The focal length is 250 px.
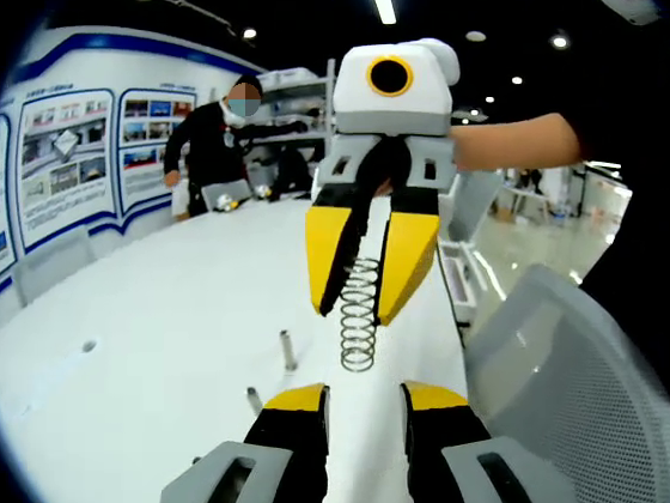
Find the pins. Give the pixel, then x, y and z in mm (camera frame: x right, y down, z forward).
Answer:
(287, 351), at (-58, 118, 282)

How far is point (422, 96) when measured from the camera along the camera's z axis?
12.7 centimetres

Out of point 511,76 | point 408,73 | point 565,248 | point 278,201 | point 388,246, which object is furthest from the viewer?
point 511,76

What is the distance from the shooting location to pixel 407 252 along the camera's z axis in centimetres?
9.1

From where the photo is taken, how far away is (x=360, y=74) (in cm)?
12.8

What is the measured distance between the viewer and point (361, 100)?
0.140m

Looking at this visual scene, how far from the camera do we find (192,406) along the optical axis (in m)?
0.224

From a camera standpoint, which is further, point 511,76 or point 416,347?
point 511,76

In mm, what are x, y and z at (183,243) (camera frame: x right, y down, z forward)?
(-537, -34, 784)

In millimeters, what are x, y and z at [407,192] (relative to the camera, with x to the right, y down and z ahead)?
(33, -28, 113)

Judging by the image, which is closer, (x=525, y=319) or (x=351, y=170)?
(x=351, y=170)

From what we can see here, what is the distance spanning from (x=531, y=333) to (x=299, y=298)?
37.8cm

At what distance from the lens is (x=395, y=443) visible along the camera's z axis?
7.53 inches

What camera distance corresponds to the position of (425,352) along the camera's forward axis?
31.6cm

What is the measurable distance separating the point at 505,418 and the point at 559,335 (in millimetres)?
107

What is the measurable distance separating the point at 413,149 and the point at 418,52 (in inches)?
2.57

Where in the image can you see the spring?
(358, 313)

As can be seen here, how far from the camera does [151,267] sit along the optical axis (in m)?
0.596

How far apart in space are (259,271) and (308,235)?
0.498 metres
